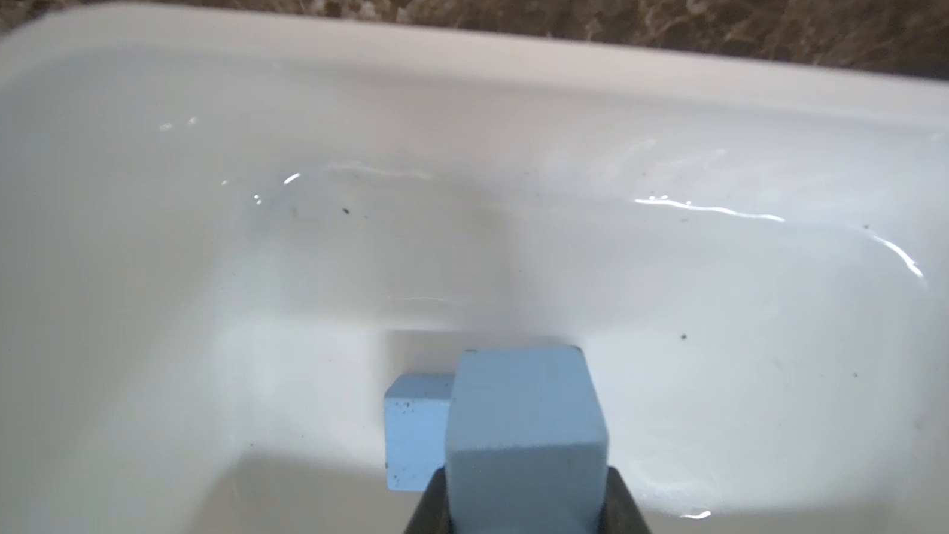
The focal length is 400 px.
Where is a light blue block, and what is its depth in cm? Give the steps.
Position in the image: (526, 436)
Edge pixels: (446, 462), (607, 454)
Span in the image = sqrt((607 - 446)**2 + (462 - 454)**2) = 161 px
Physical span ~ 2.8 cm
Depth = focal length * physical span / span in the image = 400 * 2.8 / 161 = 7.0 cm
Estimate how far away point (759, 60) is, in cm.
11.6
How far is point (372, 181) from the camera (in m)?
0.123
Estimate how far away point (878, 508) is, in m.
0.128
